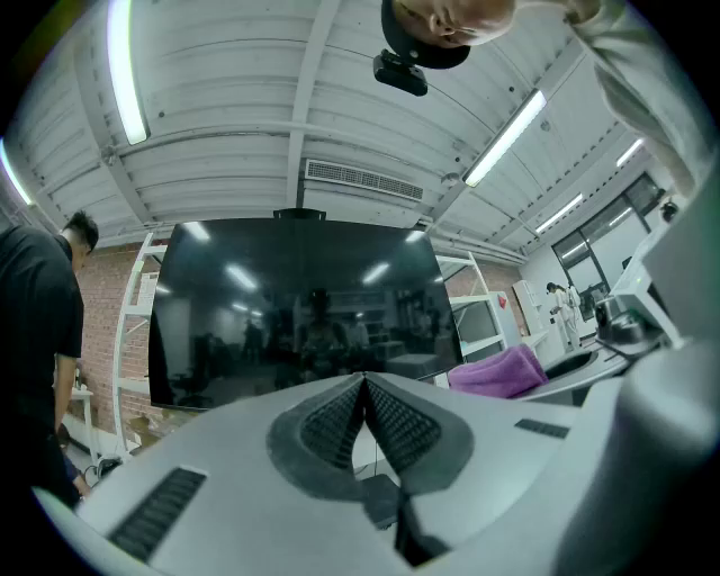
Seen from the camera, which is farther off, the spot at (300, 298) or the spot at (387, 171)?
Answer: Probably the spot at (387, 171).
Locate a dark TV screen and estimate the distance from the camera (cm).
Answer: (298, 309), 55.3cm
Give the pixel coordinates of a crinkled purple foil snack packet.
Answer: I don't see the crinkled purple foil snack packet anywhere in the frame.
